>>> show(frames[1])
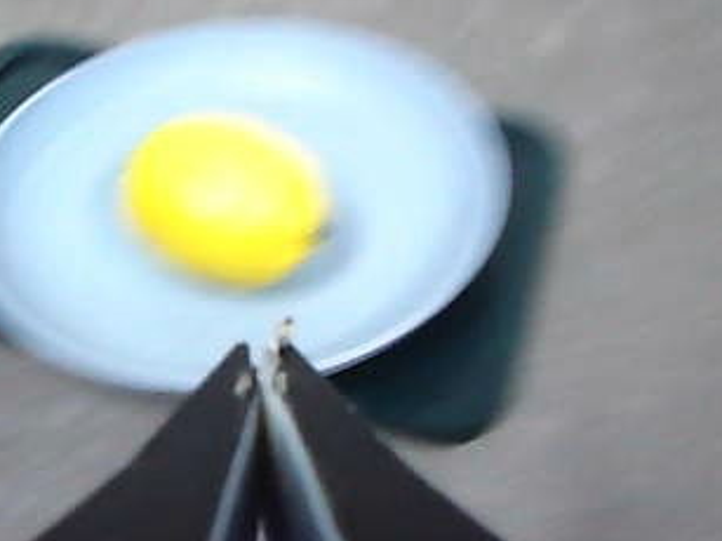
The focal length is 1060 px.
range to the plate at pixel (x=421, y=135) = 16.6 inches.
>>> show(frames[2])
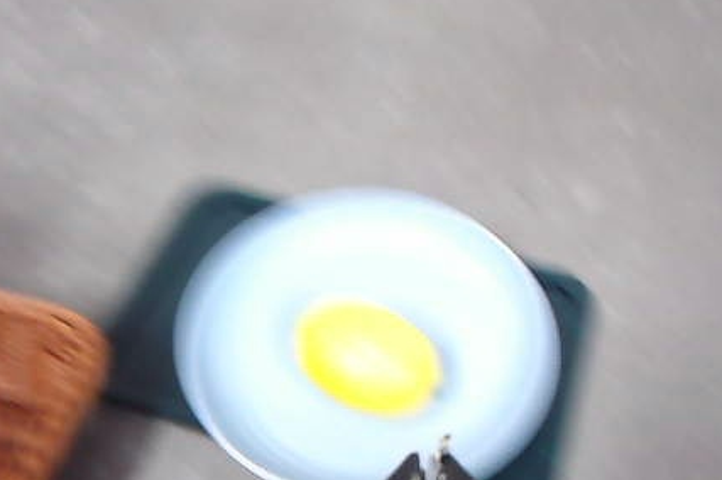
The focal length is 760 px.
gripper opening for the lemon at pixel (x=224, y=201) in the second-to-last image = 2.8 inches.
